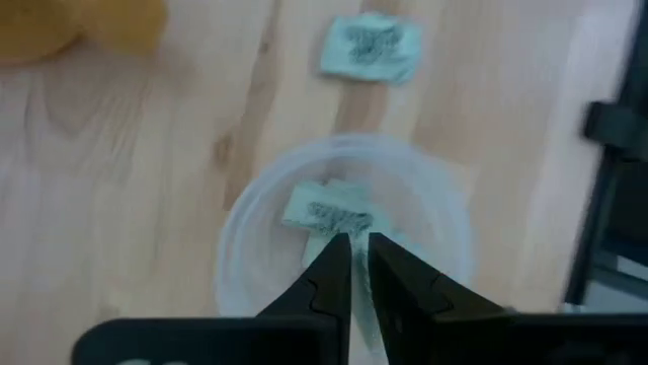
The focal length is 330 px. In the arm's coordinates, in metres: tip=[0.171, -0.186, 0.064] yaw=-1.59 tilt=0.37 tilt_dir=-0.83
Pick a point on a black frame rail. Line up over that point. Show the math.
Black frame rail: at (596, 215)
Spot straight below the gripper: (311, 210)
Error right in the image ≈ 0.214 m
Error up in the image ≈ -0.015 m
Image right, in the arm's axes = (cos(yaw), sin(yaw)) = (cos(-1.59), sin(-1.59)) = (-0.019, -1.000)
Image up, in the arm's axes = (-sin(yaw), cos(yaw)) = (1.000, -0.019)
Move = error right × image right + error up × image up = 0.214 × (-0.019, -1.000) + (-0.015) × (1.000, -0.019) = (-0.019, -0.214) m
Goal = tip + move = (0.171, -0.186) + (-0.019, -0.214) = (0.152, -0.400) m
Length of the move = √((-0.019)² + (-0.214)²) = 0.215 m
Lined up to begin with (within 0.02 m)? 0.215 ≥ 0.02, so no
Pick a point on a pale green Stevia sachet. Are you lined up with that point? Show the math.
Pale green Stevia sachet: at (326, 212)
Spot straight below the gripper: (311, 210)
Error right in the image ≈ 0.008 m
Error up in the image ≈ -0.001 m
Image right, in the arm's axes = (cos(yaw), sin(yaw)) = (cos(-1.59), sin(-1.59)) = (-0.019, -1.000)
Image up, in the arm's axes = (-sin(yaw), cos(yaw)) = (1.000, -0.019)
Move = error right × image right + error up × image up = 0.008 × (-0.019, -1.000) + (-0.001) × (1.000, -0.019) = (-0.001, -0.008) m
Goal = tip + move = (0.171, -0.186) + (-0.001, -0.008) = (0.170, -0.194) m
Length of the move = √((-0.001)² + (-0.008)²) = 0.008 m
Lined up (within 0.02 m)? 0.008 < 0.02, so yes
